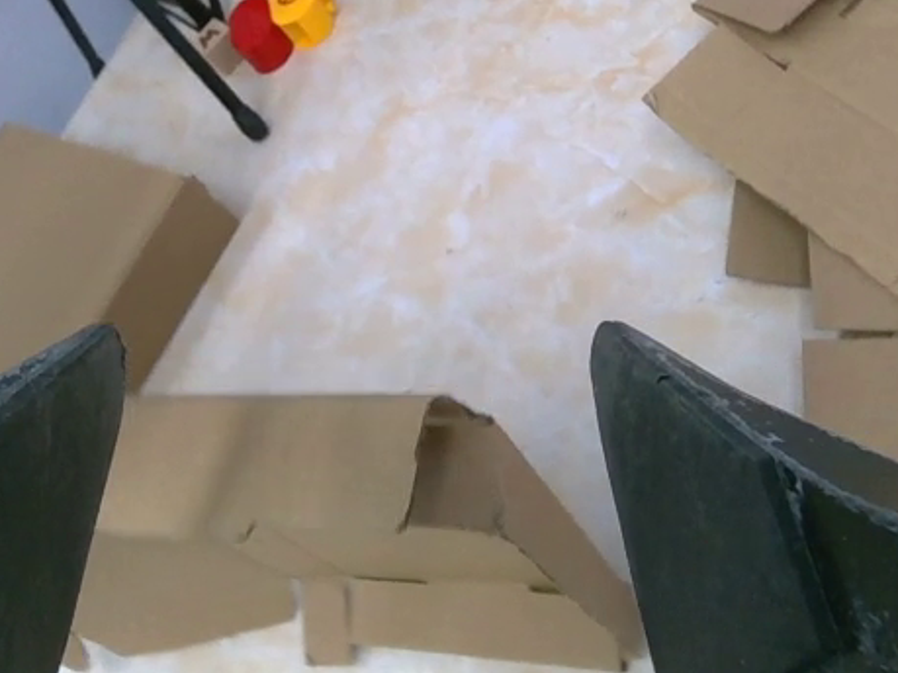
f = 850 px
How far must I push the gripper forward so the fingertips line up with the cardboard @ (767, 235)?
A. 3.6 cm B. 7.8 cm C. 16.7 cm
C. 16.7 cm
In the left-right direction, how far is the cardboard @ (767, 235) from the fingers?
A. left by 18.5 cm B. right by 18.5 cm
B. right by 18.5 cm
